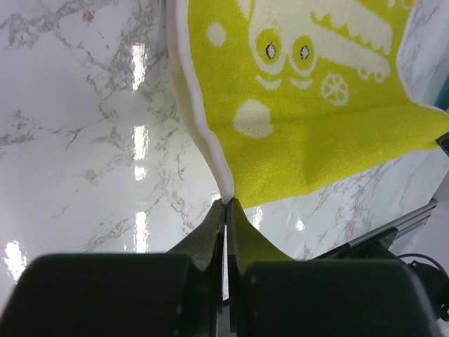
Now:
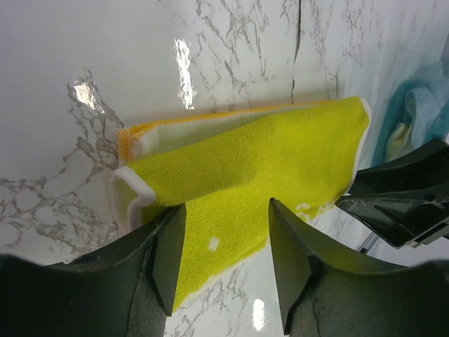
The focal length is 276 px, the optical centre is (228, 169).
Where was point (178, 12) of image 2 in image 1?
out of view
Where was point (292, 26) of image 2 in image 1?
out of view
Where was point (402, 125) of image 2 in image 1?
out of view
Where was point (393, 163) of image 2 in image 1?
out of view
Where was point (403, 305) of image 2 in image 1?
on the gripper
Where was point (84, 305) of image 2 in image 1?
on the gripper
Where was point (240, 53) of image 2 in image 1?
out of view
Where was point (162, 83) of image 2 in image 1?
out of view
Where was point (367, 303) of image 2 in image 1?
on the gripper
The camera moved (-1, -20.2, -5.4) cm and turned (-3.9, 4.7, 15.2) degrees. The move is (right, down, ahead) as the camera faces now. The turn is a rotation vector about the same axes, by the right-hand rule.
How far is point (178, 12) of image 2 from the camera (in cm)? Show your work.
Same point in image 1: out of view, so can't triangulate
Estimated depth ≈ 12.9 cm
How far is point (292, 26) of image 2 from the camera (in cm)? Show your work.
Same point in image 1: out of view, so can't triangulate
Estimated depth ≈ 19.1 cm
